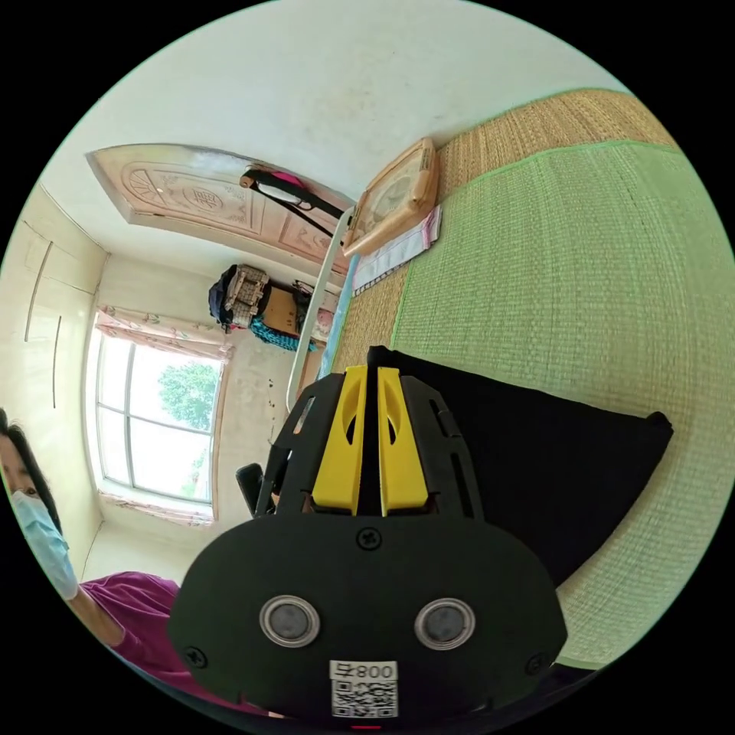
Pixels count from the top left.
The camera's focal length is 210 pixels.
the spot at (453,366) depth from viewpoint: 1.2 ft
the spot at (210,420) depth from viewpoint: 8.8 ft
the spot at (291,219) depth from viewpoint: 3.9 ft
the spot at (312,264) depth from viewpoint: 6.2 ft
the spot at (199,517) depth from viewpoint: 7.8 ft
